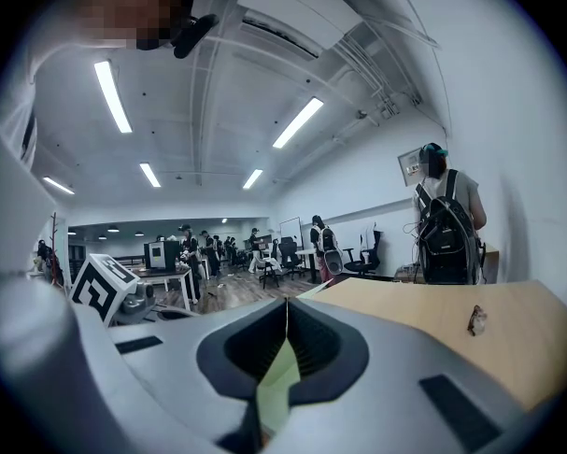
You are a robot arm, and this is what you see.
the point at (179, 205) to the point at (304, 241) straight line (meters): 4.5
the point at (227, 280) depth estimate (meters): 4.1
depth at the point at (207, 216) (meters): 4.8
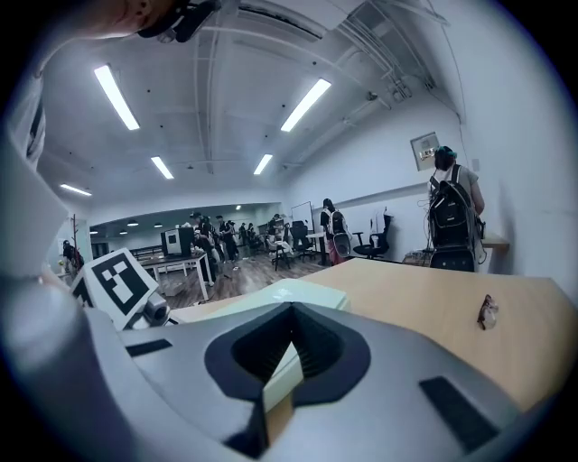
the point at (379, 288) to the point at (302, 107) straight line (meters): 2.5
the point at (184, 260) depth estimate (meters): 1.8
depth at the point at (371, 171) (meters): 2.4
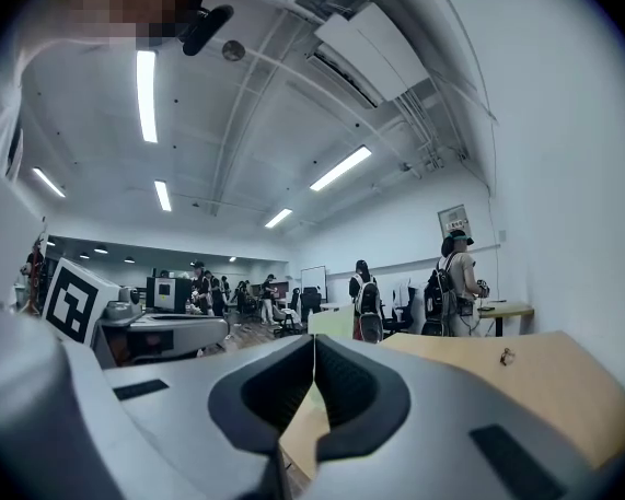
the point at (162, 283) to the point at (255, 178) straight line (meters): 2.8
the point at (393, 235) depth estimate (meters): 3.2
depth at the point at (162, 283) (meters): 1.8
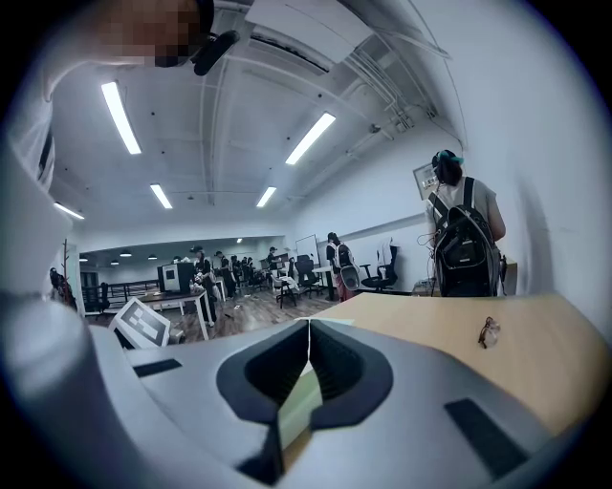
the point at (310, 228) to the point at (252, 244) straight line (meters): 2.5
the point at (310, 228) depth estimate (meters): 4.7
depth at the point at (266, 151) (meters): 2.8
